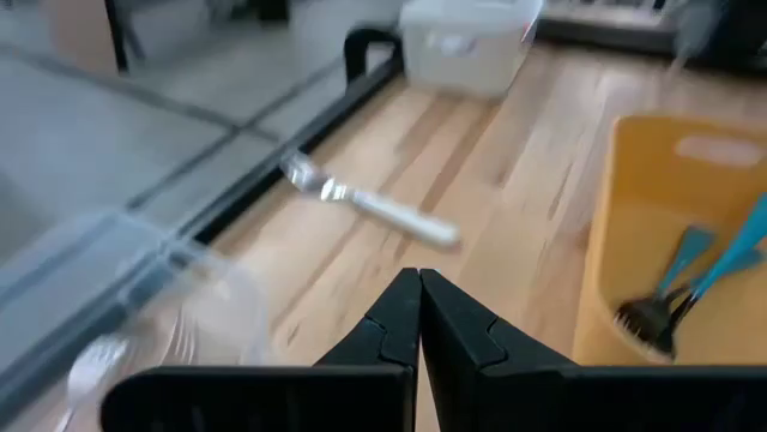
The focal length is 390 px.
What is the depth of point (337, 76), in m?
2.492
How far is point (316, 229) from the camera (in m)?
0.315
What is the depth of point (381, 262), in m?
0.289
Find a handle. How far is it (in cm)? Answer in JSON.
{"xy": [427, 227], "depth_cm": 30.3}
